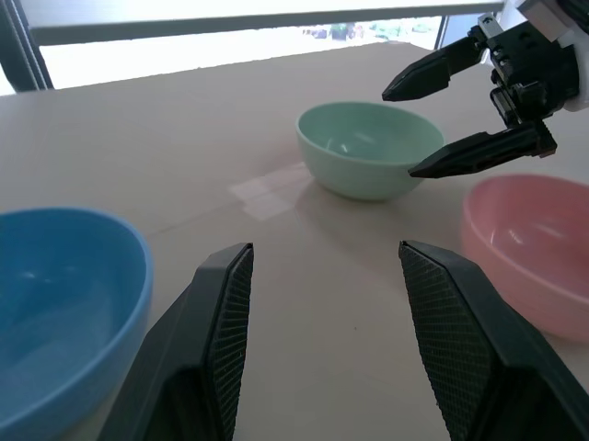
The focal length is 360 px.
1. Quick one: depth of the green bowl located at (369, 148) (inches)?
Roughly 15.0 in from the viewpoint.
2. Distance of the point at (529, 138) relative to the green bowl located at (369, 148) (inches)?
The distance is about 6.6 in.
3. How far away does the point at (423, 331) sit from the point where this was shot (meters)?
It's roughly 0.086 m from the lens.
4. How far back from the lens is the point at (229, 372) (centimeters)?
The camera is 6.9 cm from the point at (229, 372).
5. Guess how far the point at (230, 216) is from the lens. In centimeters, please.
I'd say 30.2 cm.
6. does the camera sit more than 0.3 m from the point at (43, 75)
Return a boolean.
true
